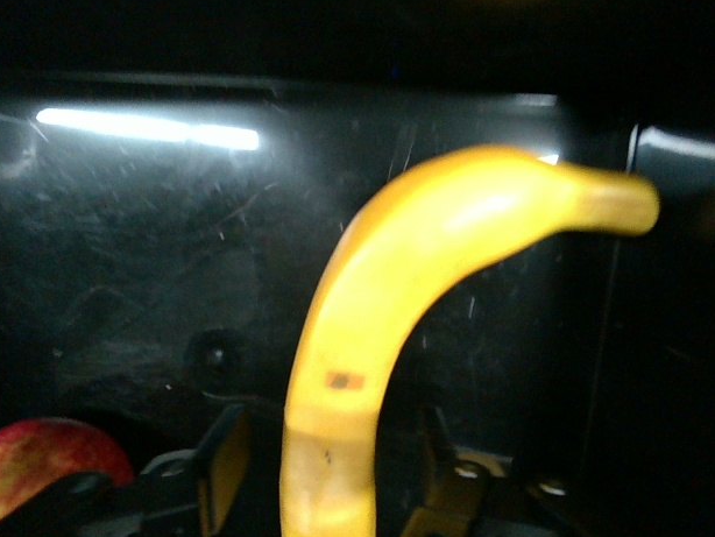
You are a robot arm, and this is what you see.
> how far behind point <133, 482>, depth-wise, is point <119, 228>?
Just about 0.063 metres.
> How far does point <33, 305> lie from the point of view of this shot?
That's 0.188 metres.
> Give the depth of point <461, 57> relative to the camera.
It's about 0.134 metres away.
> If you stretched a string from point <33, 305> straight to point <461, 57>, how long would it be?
Best guess: 0.192 metres.
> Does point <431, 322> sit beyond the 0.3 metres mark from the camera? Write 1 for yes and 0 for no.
0
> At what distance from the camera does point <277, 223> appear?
The depth is 0.173 metres.
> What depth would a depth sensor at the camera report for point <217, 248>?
Estimated at 0.176 metres.
